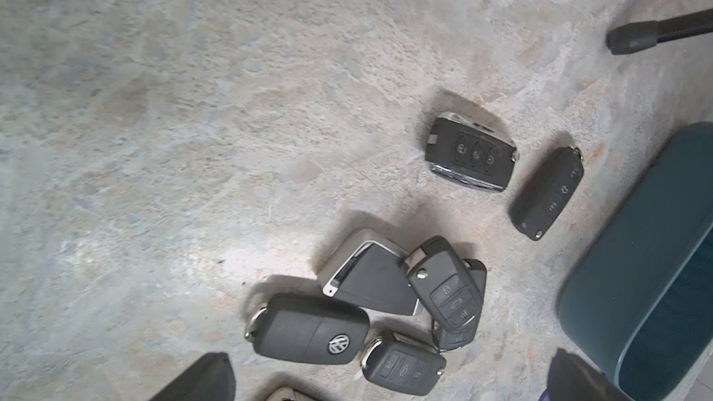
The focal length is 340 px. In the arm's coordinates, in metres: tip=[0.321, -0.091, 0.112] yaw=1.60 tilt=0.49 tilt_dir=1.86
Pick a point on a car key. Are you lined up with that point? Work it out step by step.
Car key: pixel (300, 329)
Going straight down, the gripper lands at: (303, 213)
Gap right in the image ≈ -0.011 m
Gap up in the image ≈ -0.055 m
Image right, in the arm's axes = (cos(yaw), sin(yaw)) = (cos(1.60), sin(1.60)) = (-0.029, 1.000)
Image up, in the arm's axes = (-sin(yaw), cos(yaw)) = (-1.000, -0.029)
Move = gap right × image right + gap up × image up = -0.011 × (-0.029, 1.000) + (-0.055) × (-1.000, -0.029) = (0.055, -0.009) m
Goal = tip + move = (0.321, -0.091) + (0.055, -0.009) = (0.376, -0.100) m
Distance to move = √(0.055² + (-0.009)²) = 0.056 m
Lined up (within 0.02 m)? 0.056 ≥ 0.02, so no
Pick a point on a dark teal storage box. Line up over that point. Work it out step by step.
Dark teal storage box: pixel (656, 287)
Going straight down, the gripper lands at: (303, 213)
Gap right in the image ≈ 0.235 m
Gap up in the image ≈ -0.081 m
Image right, in the arm's axes = (cos(yaw), sin(yaw)) = (cos(1.60), sin(1.60)) = (-0.029, 1.000)
Image up, in the arm's axes = (-sin(yaw), cos(yaw)) = (-1.000, -0.029)
Move = gap right × image right + gap up × image up = 0.235 × (-0.029, 1.000) + (-0.081) × (-1.000, -0.029) = (0.074, 0.237) m
Goal = tip + move = (0.321, -0.091) + (0.074, 0.237) = (0.395, 0.146) m
Distance to move = √(0.074² + 0.237²) = 0.248 m
Lined up before moving (within 0.02 m)? 0.248 ≥ 0.02, so no
